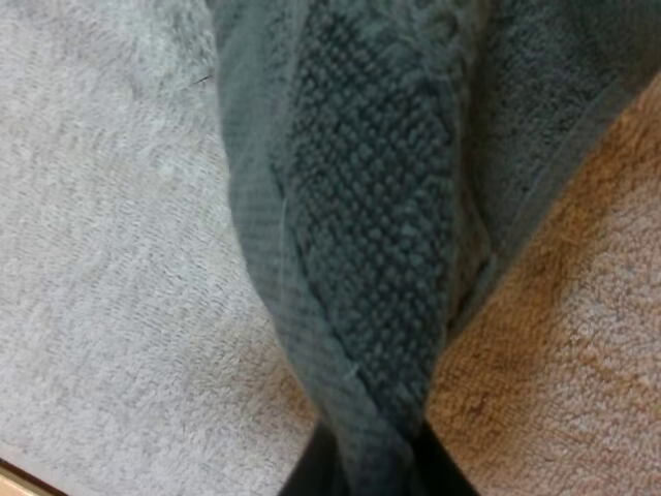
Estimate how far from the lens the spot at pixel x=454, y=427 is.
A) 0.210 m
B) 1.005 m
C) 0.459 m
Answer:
A) 0.210 m
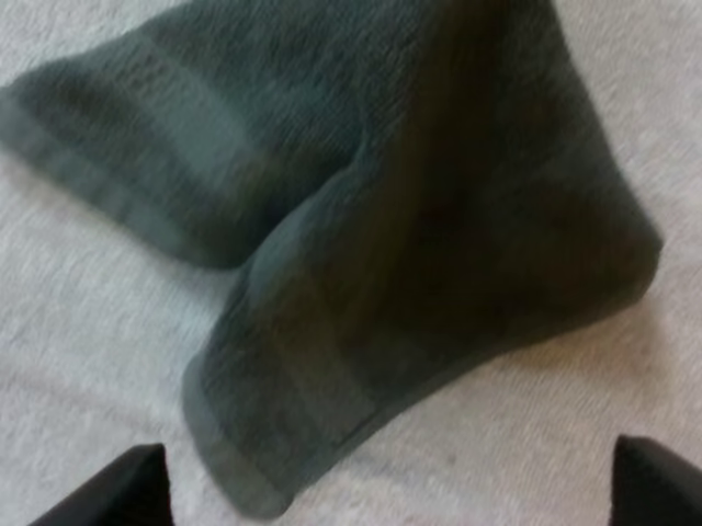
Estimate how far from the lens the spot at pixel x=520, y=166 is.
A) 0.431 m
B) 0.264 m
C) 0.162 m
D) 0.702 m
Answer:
B) 0.264 m
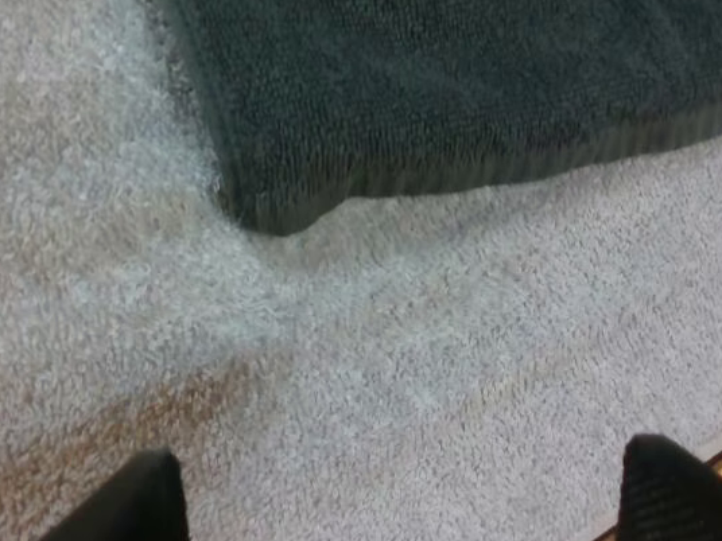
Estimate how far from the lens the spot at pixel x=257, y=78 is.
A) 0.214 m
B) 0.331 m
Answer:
A) 0.214 m
